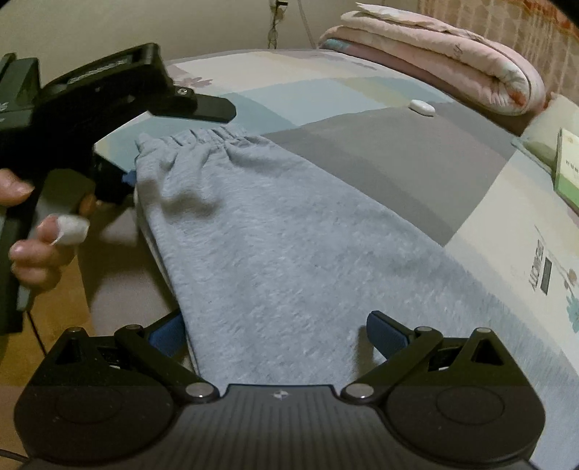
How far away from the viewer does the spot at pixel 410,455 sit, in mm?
32 millimetres.
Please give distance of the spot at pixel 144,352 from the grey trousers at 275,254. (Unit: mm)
122 millimetres.
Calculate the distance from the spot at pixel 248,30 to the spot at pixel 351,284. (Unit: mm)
1655 millimetres.
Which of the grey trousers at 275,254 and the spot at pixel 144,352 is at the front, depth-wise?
The spot at pixel 144,352.
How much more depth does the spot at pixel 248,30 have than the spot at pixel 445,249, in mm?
1031 millimetres.
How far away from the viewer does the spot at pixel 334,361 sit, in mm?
136 millimetres.
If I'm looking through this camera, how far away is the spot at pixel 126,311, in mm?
151 millimetres.
